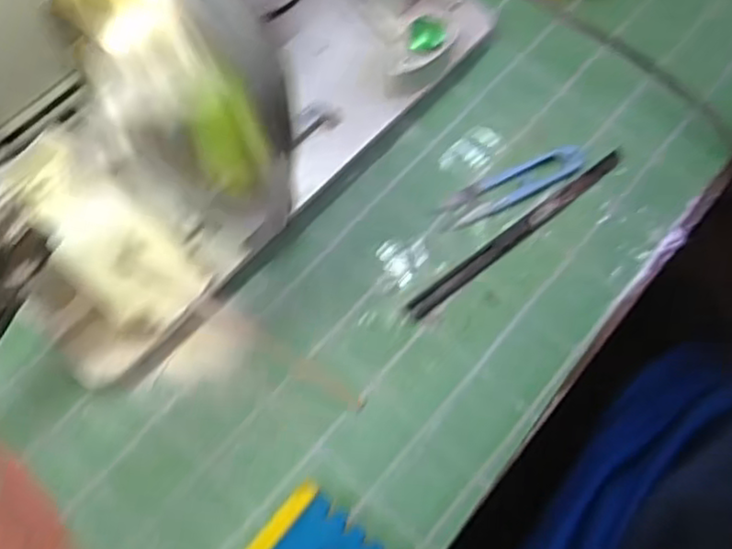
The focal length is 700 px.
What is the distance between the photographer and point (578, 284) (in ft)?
1.420

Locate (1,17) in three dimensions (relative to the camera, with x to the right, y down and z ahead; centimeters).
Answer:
(-20.1, -14.1, 38.6)

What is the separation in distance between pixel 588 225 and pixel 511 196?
2.06 inches

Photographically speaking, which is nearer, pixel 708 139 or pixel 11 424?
pixel 11 424

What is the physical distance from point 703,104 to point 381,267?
0.252 meters

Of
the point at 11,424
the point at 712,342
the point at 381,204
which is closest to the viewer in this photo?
the point at 11,424

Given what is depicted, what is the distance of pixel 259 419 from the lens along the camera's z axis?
39.4 centimetres

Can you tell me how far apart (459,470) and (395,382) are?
6.0cm

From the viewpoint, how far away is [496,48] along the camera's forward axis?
1.599 feet

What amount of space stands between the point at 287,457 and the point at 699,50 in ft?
1.328

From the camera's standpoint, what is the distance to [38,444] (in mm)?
391

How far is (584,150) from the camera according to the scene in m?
0.460

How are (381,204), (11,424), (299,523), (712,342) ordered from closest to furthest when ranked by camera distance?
(299,523), (11,424), (381,204), (712,342)

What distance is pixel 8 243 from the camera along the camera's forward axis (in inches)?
11.24

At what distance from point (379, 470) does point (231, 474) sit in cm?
8.2

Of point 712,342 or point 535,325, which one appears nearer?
point 535,325

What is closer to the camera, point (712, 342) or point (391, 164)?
point (391, 164)

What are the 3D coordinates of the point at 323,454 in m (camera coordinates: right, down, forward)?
(-0.023, 0.100, 0.389)

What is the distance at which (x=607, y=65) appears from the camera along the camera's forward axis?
0.484 meters

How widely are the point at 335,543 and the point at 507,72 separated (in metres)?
0.326

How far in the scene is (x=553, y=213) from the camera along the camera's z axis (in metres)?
0.447

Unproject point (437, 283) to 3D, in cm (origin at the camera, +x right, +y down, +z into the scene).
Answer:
(4.4, 0.5, 43.1)

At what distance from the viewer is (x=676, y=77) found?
490mm
